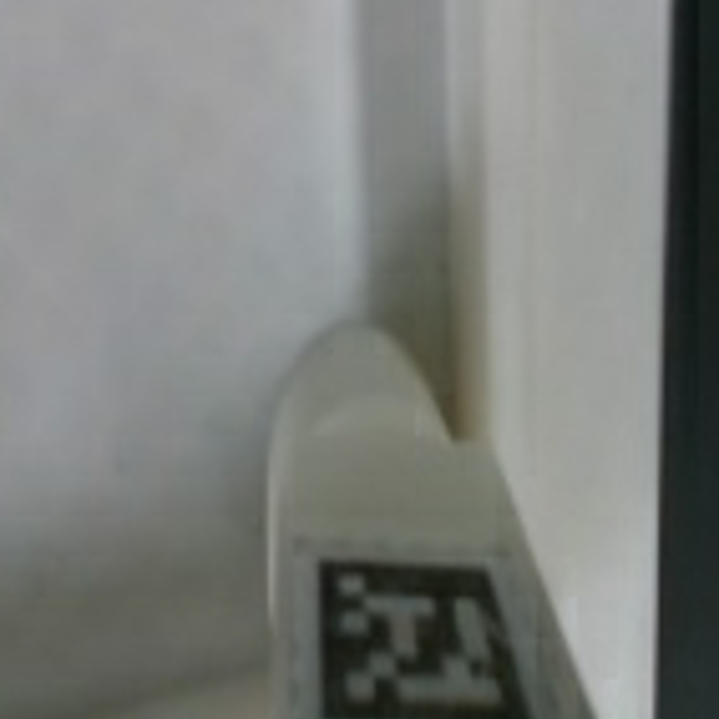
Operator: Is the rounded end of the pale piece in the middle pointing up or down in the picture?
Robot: The rounded end is pointing up towards the top of the picture.
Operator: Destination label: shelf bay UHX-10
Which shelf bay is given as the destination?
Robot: The destination is shelf bay UHX-10.
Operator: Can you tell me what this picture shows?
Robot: It is a close view of a pale, round-tipped piece with a black-and-white square-patterned marker on it, in front of a plain greyish-white surface, with a pale vertical strip and a dark edge on the right.
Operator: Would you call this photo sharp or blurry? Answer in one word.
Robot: Blurry.
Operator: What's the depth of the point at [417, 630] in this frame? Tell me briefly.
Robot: Close to 8.5 cm.
